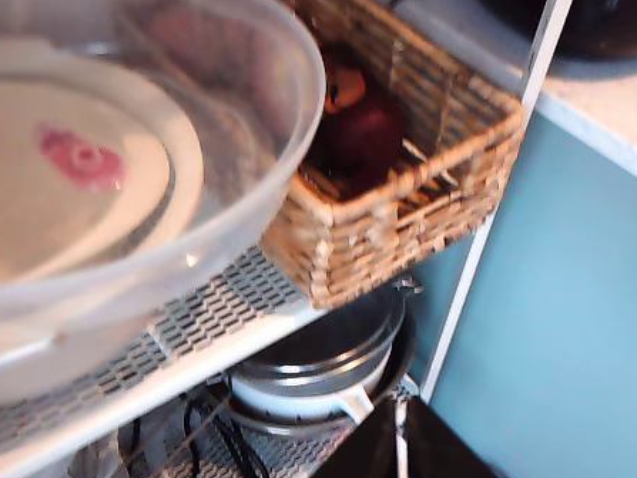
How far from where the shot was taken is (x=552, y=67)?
0.545 m

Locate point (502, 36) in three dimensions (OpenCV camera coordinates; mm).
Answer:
(163, -180, 573)

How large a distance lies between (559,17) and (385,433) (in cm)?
39.4

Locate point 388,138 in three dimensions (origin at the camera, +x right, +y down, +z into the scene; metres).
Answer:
(0.056, -0.080, 0.516)

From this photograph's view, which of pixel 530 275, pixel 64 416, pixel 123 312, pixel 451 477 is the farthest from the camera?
pixel 530 275

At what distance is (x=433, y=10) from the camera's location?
603 millimetres

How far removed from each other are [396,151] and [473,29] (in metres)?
0.149

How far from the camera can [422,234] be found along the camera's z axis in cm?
46.7

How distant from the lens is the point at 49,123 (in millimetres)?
398

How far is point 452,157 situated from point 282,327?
0.550 ft

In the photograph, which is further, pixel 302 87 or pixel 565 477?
pixel 565 477

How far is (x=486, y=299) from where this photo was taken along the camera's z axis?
714 mm

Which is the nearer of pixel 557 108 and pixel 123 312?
pixel 123 312

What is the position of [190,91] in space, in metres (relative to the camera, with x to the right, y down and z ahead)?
(-0.082, -0.095, 0.438)

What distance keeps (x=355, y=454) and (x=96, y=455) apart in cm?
50.8

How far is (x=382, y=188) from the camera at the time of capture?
0.395m

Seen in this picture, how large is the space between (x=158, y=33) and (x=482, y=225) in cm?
29.8

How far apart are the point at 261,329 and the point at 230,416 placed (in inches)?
9.45

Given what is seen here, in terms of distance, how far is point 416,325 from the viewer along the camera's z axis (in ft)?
2.453

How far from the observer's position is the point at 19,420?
39.6 cm

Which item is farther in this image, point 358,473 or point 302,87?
point 302,87

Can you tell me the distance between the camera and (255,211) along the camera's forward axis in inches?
11.60

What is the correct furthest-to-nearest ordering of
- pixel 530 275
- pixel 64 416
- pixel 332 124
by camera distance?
pixel 530 275, pixel 332 124, pixel 64 416
